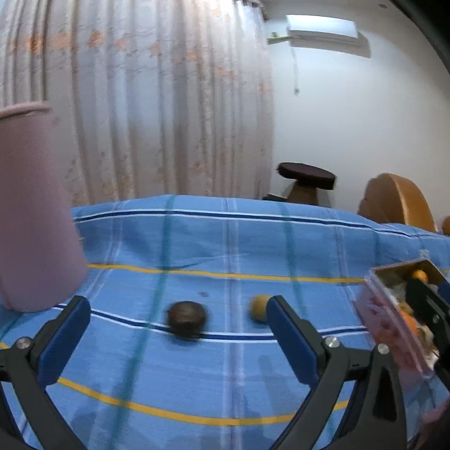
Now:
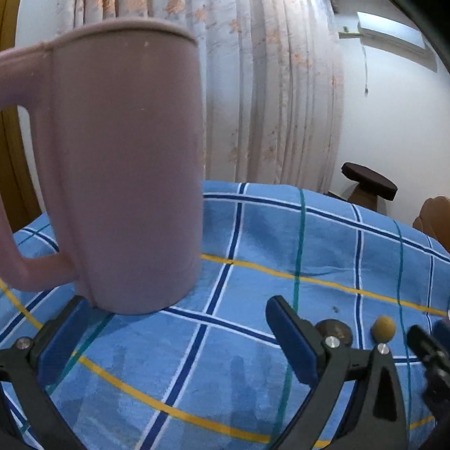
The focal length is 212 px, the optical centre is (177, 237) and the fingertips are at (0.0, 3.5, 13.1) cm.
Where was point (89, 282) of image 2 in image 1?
[4, 289]
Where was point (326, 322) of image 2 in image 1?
[174, 304]
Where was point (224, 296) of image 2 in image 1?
[100, 293]
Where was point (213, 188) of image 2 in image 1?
[97, 210]
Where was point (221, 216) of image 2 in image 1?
[103, 231]
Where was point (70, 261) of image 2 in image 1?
out of view
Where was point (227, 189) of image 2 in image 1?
[107, 208]
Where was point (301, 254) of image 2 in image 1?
[166, 251]
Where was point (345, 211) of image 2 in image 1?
[217, 206]
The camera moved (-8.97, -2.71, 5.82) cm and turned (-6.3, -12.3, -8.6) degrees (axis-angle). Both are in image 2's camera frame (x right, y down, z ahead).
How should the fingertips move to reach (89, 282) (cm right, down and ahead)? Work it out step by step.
Same point in image 1: (4, 289)
Lens distortion: too large to triangulate
Depth by eye ≈ 15.6 cm
Right of the camera ≈ -6.9 cm
Down from the camera ≈ 3.6 cm
Offset = (right, down, depth) - fingertips = (-6.9, 3.6, 15.6) - (0.0, 3.5, 13.1) = (-6.9, 0.1, 2.5) cm
Would the fingertips close on that exact spot? no
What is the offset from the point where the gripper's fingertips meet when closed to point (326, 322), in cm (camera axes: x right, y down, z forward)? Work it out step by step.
Same point in image 1: (174, 304)
Lens distortion: too large to triangulate
Depth by eye ≈ 13.1 cm
Right of the camera ≈ 12.1 cm
Down from the camera ≈ 6.9 cm
Offset = (right, down, depth) - fingertips = (12.1, 6.9, 13.1) - (0.0, 3.5, 13.1) = (12.1, 3.4, 0.0) cm
Would the fingertips close on that exact spot? no
